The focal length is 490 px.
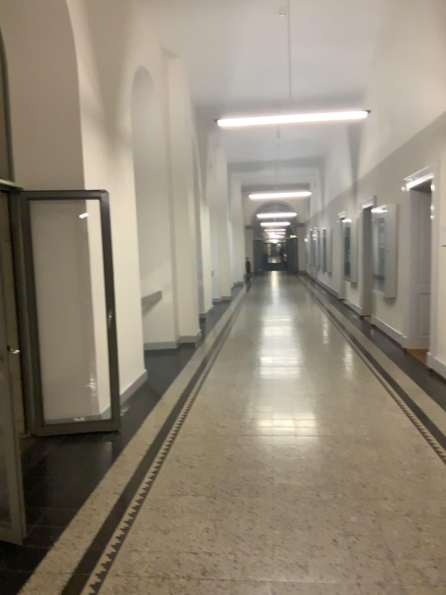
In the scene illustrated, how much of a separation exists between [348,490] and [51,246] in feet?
10.1

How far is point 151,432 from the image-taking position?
4.16 metres

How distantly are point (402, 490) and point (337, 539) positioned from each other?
731mm

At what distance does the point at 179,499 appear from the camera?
310cm

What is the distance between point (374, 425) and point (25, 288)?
3205 mm

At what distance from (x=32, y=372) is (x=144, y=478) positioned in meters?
1.58

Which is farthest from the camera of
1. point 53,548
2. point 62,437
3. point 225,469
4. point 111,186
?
point 111,186

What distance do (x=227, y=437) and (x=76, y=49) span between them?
11.9ft

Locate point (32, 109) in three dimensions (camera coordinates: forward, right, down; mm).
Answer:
(4203, -1614, -1547)

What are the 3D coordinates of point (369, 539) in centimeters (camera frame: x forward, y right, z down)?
(262, 78, 132)

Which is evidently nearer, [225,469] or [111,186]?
[225,469]

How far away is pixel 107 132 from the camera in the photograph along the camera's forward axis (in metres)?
4.75

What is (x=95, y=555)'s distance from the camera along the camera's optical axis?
258 cm

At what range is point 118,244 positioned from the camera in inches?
197

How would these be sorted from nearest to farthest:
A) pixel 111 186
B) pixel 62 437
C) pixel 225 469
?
1. pixel 225 469
2. pixel 62 437
3. pixel 111 186

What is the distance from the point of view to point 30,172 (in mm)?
4246

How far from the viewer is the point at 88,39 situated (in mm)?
4469

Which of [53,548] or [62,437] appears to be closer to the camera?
[53,548]

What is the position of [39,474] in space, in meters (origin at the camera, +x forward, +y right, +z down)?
(3.50, -1.29, 1.30)

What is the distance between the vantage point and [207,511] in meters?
2.95

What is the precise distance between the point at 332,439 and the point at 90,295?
2392 mm

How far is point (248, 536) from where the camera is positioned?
2688 millimetres
